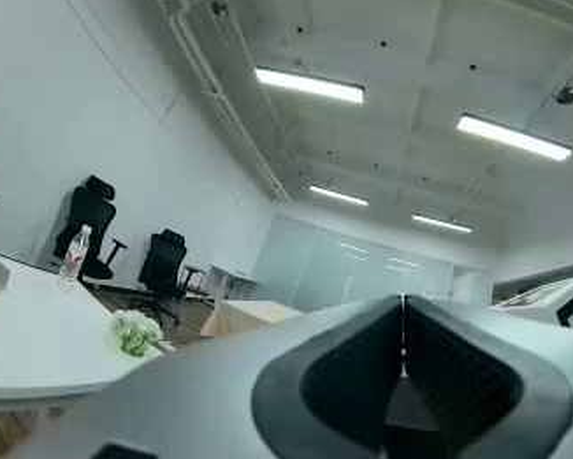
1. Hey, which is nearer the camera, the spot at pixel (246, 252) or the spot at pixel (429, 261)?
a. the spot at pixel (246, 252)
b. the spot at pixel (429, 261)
b.
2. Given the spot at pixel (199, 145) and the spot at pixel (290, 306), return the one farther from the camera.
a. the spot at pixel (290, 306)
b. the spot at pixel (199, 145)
a.
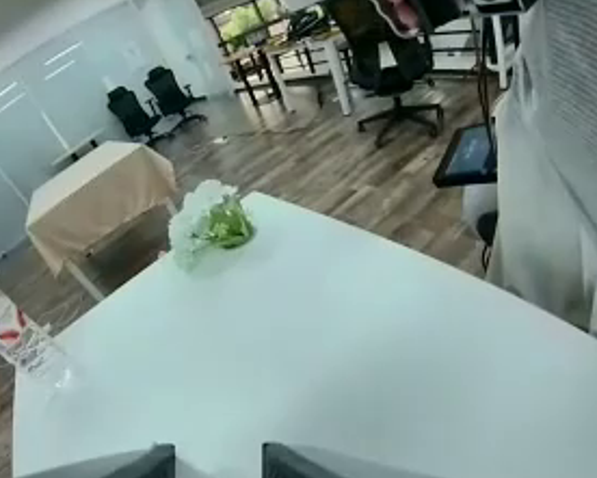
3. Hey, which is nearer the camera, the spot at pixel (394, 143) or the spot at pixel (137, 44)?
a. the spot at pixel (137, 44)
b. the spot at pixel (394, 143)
b.
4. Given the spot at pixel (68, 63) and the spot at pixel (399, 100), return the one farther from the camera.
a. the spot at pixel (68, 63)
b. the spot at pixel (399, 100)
a.
